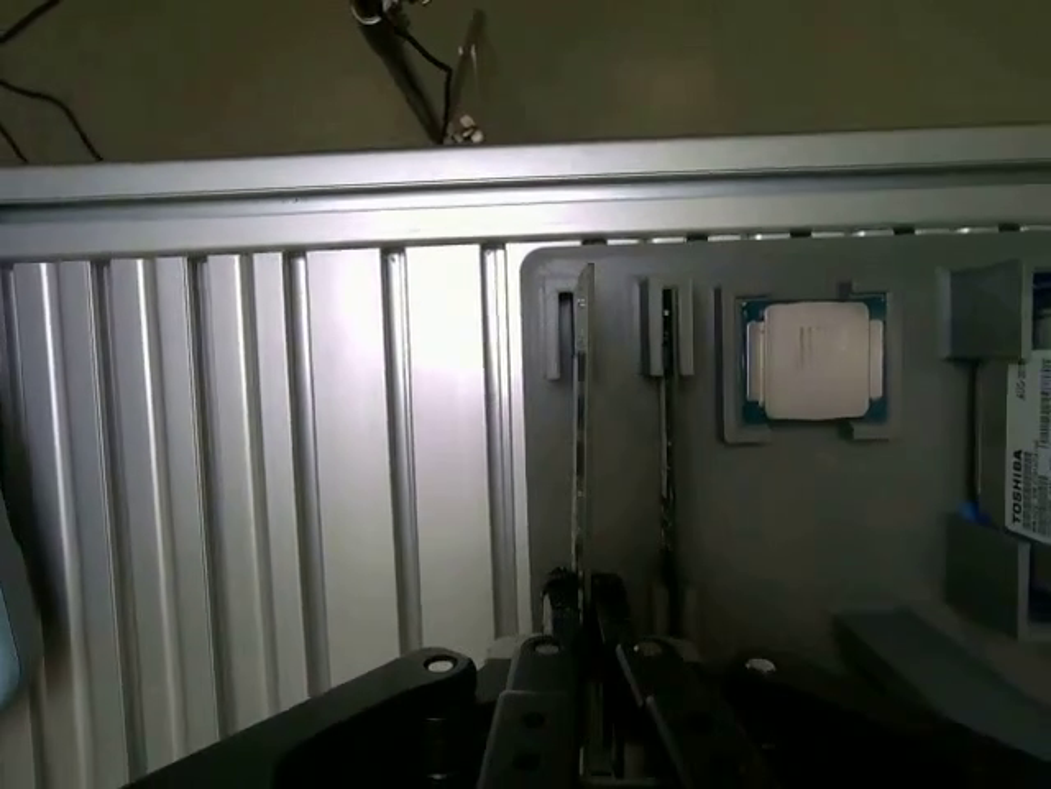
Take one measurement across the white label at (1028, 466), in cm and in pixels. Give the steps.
Physical size: about 5.9 cm
Opposite edges: (1028, 357), (1028, 538)
Size in pixels = 538 - 357 = 181 px
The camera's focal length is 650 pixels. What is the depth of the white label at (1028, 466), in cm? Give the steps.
Depth = focal length * physical size / size in pixels = 650 * 5.9 / 181 = 21.2 cm
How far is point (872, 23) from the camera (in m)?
1.06
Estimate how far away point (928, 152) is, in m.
0.24
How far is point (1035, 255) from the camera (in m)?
0.24
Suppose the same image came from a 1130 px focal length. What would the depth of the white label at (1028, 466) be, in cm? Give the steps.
Depth = focal length * physical size / size in pixels = 1130 * 5.9 / 181 = 36.8 cm
